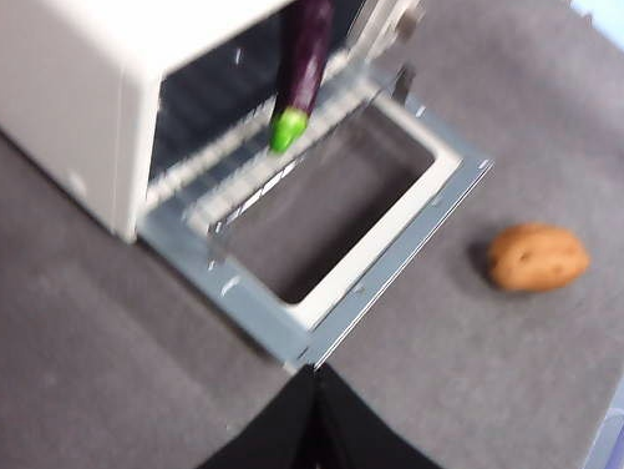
Input: Seen from my wrist camera, is the eggplant located at <308, 18> above or below my line, and how far in cm?
Output: 9.7cm up
Input: Must the jaws be moved left so they line up with the brown potato located at <534, 256>?
Output: no
Input: Give the depth of the eggplant located at <308, 18> relative to the camera. (in cm)
Output: 41.7cm
